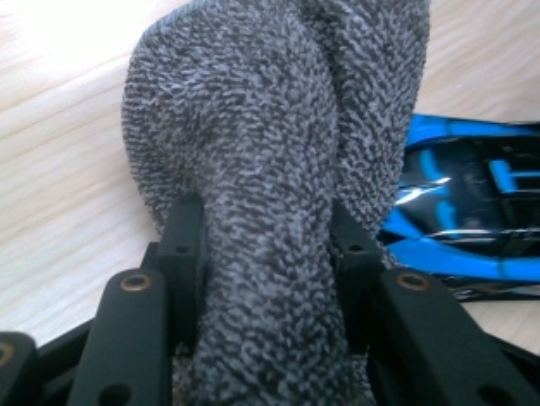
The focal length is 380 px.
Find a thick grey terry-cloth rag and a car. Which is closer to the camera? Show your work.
Thick grey terry-cloth rag: pixel (275, 75), depth: about 7.9 cm
Car: pixel (482, 228), depth: about 11.7 cm
Compare the depths: 7.9 < 11.7
Closer to the camera: thick grey terry-cloth rag
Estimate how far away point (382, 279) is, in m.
0.068
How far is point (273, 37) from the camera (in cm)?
8.2
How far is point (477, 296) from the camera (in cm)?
12.5
